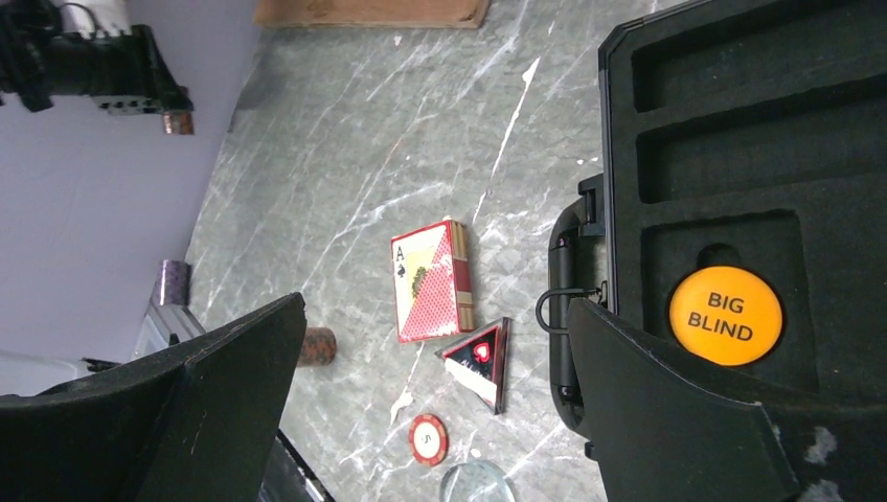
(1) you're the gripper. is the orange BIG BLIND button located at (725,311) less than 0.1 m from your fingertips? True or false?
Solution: False.
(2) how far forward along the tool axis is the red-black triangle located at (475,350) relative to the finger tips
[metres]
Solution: Around 0.082 m to go.
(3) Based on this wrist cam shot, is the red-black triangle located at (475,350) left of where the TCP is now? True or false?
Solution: False.
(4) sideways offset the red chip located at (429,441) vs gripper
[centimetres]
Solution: 1.2 cm to the left, approximately.
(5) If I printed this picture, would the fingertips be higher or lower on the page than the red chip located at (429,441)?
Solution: In the picture, the fingertips appear higher than the red chip located at (429,441).
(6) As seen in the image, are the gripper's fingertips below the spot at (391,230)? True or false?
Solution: True.
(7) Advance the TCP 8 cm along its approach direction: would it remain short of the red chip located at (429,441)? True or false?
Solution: False.
